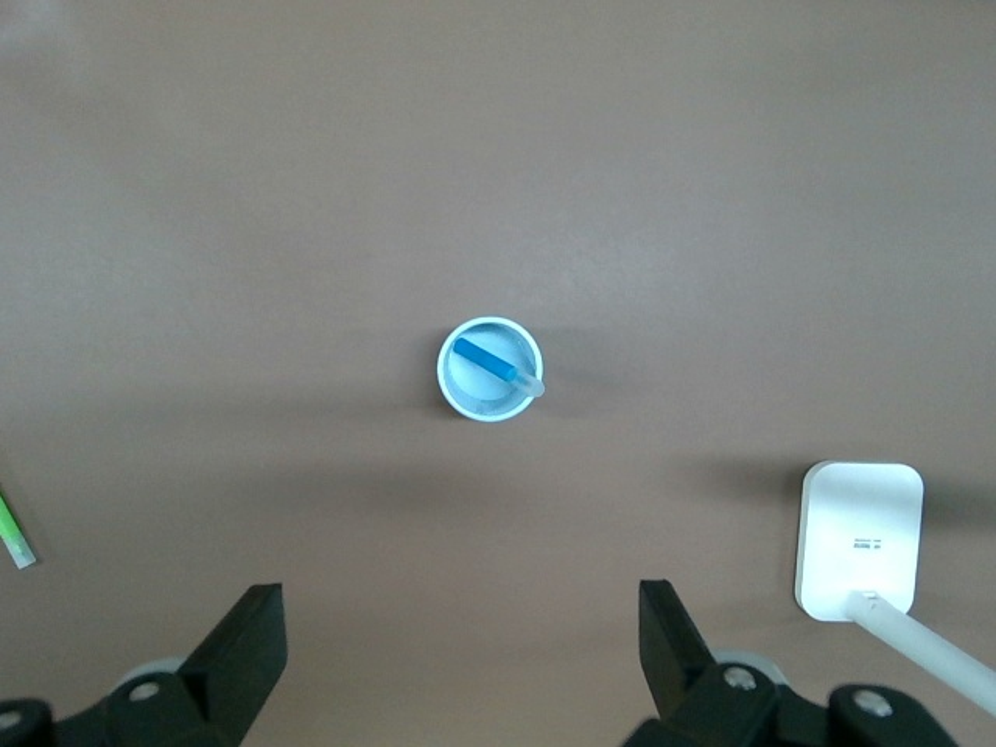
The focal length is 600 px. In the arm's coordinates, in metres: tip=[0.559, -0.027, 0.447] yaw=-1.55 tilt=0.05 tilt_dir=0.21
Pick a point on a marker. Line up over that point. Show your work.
Marker: pixel (492, 361)
Going straight down, the gripper lands at: (489, 415)
Gap right in the image: about 0.003 m
Gap up in the image: about 0.043 m
Image right, in the arm's axes = (cos(yaw), sin(yaw)) = (cos(-1.55), sin(-1.55)) = (0.021, -1.000)
Image up, in the arm's axes = (-sin(yaw), cos(yaw)) = (1.000, 0.021)
Move = gap right * image right + gap up * image up = 0.003 * (0.021, -1.000) + 0.043 * (1.000, 0.021) = (0.043, -0.002) m
Target = tip + move = (0.559, -0.027) + (0.043, -0.002) = (0.602, -0.029) m
Length of the move = sqrt(0.043^2 + (-0.002)^2) = 0.043 m
Already lined up (within 0.02 m)? 0.043 >= 0.02, so no
